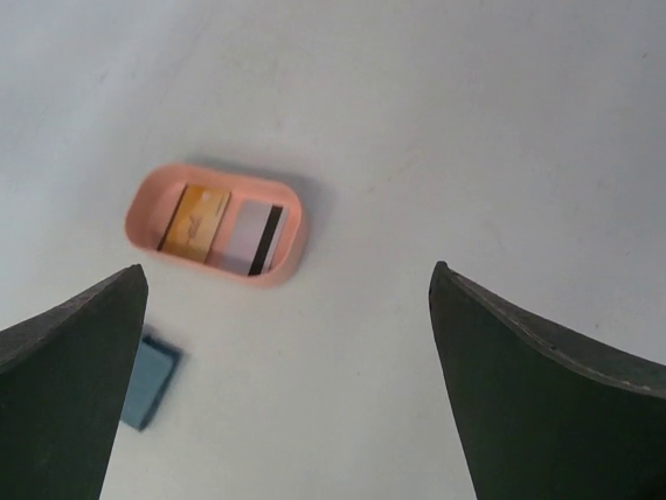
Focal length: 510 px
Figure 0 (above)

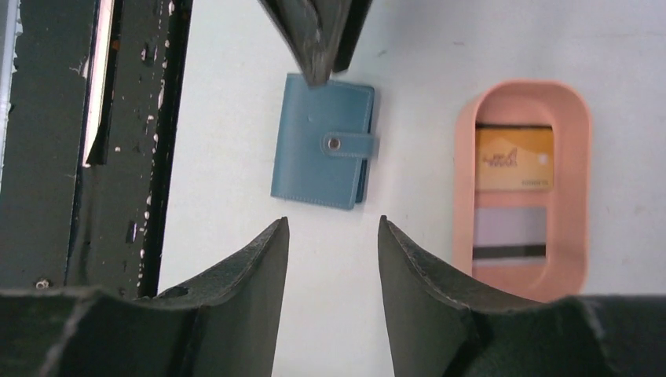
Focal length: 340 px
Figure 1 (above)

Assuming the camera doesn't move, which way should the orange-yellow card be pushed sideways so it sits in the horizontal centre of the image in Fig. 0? right
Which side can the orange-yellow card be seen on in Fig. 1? right
